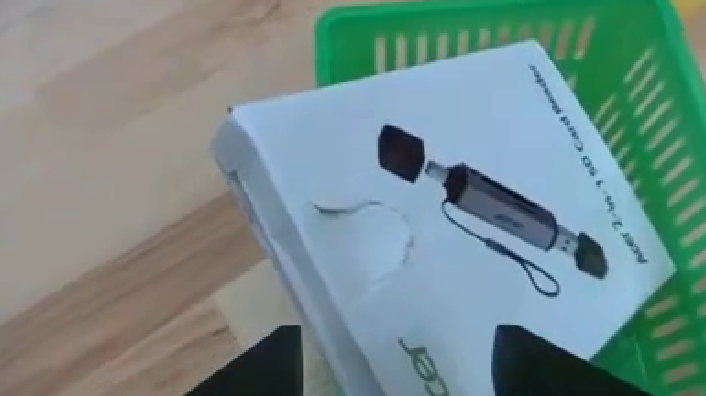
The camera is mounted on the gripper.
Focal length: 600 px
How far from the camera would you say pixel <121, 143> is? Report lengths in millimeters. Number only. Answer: 249
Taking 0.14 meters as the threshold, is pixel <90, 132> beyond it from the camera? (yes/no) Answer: yes
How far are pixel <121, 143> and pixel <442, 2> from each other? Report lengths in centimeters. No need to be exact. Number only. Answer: 14
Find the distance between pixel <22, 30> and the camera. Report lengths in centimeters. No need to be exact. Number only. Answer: 28
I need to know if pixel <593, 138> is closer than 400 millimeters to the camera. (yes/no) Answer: yes
